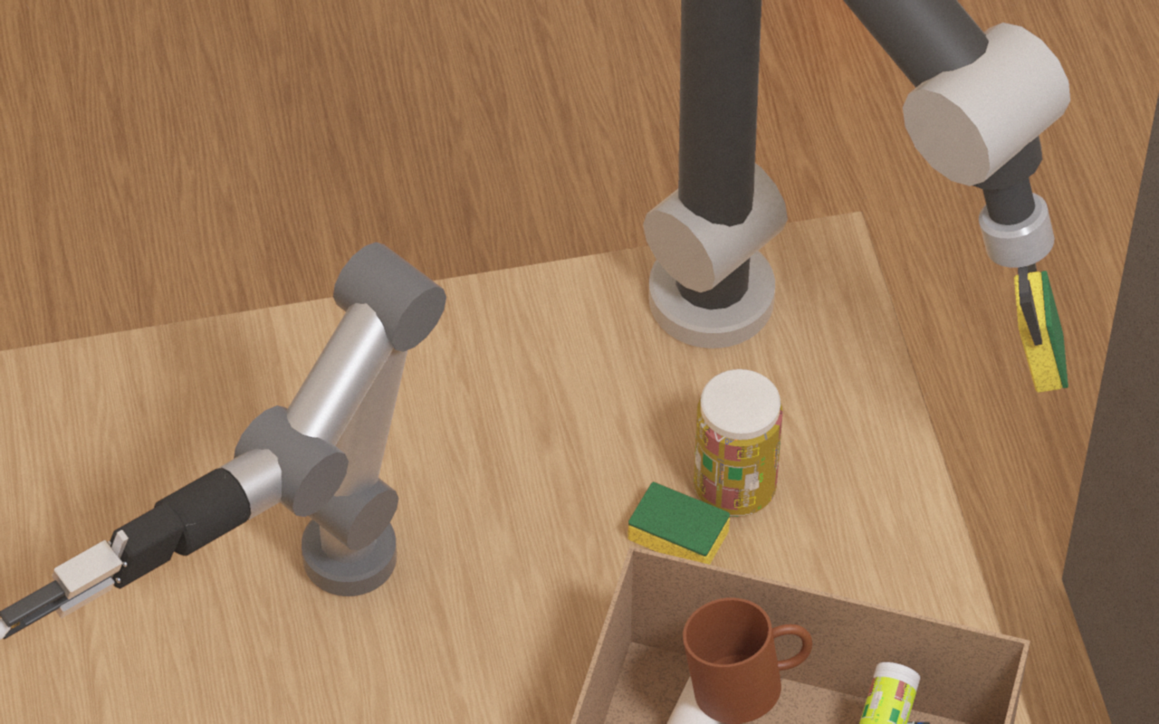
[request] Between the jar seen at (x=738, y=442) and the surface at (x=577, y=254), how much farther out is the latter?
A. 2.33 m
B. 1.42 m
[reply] B.
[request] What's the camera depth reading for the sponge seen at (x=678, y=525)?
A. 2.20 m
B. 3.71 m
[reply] B.
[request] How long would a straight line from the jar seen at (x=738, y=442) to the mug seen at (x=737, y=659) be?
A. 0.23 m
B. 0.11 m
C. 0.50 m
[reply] A.
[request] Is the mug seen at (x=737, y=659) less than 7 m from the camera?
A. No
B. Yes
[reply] B.
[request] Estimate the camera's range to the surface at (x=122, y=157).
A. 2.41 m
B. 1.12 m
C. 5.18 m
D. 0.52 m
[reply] C.
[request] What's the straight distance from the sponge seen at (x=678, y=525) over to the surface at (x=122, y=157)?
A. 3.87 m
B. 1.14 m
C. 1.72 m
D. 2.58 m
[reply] C.
